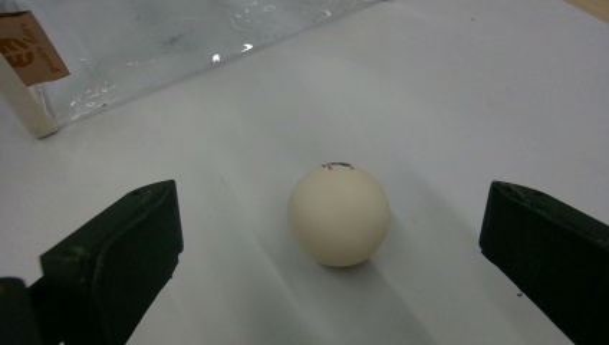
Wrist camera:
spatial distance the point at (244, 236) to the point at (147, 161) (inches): 2.5
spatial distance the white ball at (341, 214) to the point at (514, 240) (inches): 1.9
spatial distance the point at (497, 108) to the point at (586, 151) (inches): 1.9
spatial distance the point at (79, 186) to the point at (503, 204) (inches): 6.6
